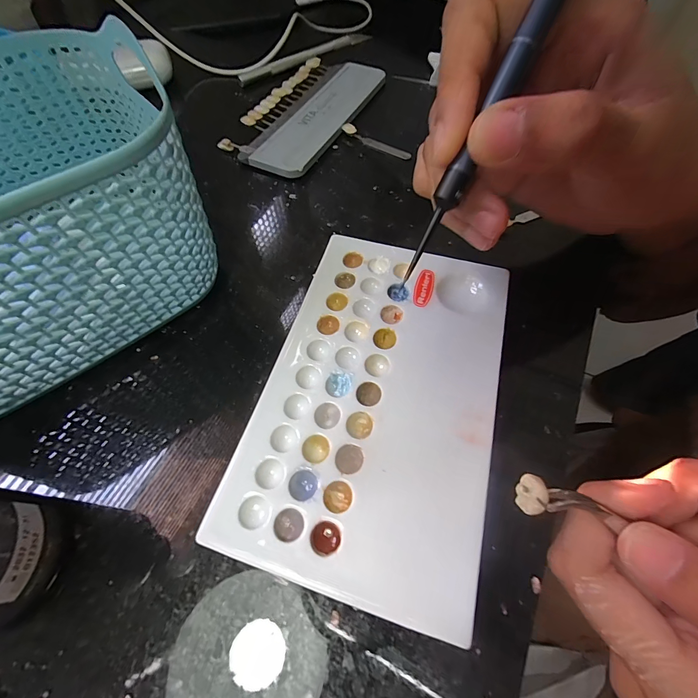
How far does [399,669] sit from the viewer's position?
110 millimetres

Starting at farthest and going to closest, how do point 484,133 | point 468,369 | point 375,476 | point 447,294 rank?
1. point 447,294
2. point 468,369
3. point 375,476
4. point 484,133

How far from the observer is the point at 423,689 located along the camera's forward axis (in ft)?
0.353

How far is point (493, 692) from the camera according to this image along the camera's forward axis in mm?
107

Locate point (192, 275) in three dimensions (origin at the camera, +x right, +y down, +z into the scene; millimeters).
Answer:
(-72, -34, 160)

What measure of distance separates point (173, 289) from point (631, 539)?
190 mm

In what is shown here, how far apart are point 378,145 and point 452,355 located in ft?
0.580

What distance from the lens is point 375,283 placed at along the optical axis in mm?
174

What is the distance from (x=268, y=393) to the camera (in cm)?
14.8

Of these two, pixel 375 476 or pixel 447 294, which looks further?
pixel 447 294

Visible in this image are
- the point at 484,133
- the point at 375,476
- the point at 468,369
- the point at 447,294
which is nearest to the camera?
the point at 484,133

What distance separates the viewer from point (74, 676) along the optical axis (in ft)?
0.361

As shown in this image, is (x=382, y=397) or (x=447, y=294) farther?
(x=447, y=294)

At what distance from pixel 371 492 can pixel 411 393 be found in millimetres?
42

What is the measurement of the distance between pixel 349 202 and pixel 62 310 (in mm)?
161

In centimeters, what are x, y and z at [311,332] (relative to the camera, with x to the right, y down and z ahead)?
(-1.7, -0.7, 16.0)

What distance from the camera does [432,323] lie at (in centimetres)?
16.1

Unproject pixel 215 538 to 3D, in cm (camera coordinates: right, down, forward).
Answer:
(-4.6, 6.5, 11.9)

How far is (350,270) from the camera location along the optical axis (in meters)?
0.177

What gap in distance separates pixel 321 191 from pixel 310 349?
0.125 metres

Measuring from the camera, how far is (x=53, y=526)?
0.121 m

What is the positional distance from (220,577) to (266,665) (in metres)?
0.030

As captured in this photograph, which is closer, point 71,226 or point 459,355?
point 71,226
